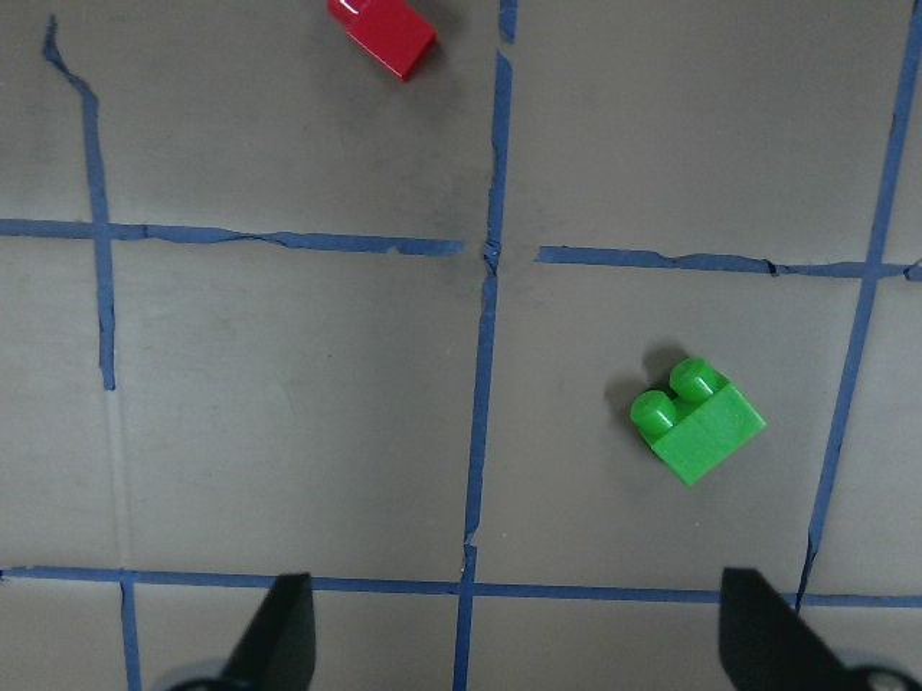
Someone sharing the camera's viewpoint is told to glance toward the green brick near <693, 428>. With 12 o'clock straight ahead, should they glance nearer 3 o'clock or 9 o'clock?
=> 3 o'clock
After a left-right flip of the image, is the red block near <385, 28> to the left or right of the green brick near <693, 428>?
=> right
If this picture were rotated 90 degrees counterclockwise, which of the red block near <385, 28> or the green brick near <693, 428> would be further left?
=> the red block
